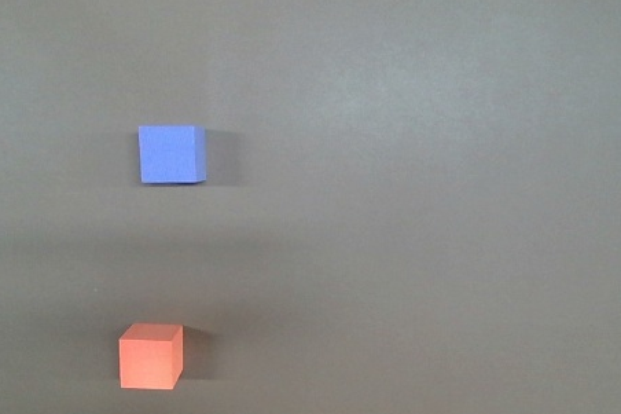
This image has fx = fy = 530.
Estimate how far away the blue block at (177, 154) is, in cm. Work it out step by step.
Real size: about 6.8 cm
Opposite edges: (140, 154), (205, 154)
Size in pixels = 205 - 140 = 65 px
Distance from the camera = focal length * real size / size in pixels = 530 * 6.8 / 65 = 55.4 cm
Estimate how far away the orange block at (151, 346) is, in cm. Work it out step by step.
Real size: about 7.8 cm
Opposite edges: (151, 323), (151, 388)
Size in pixels = 388 - 323 = 65 px
Distance from the camera = focal length * real size / size in pixels = 530 * 7.8 / 65 = 63.6 cm
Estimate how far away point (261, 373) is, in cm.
68.1
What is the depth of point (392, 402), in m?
0.687
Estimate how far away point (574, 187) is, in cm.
62.8
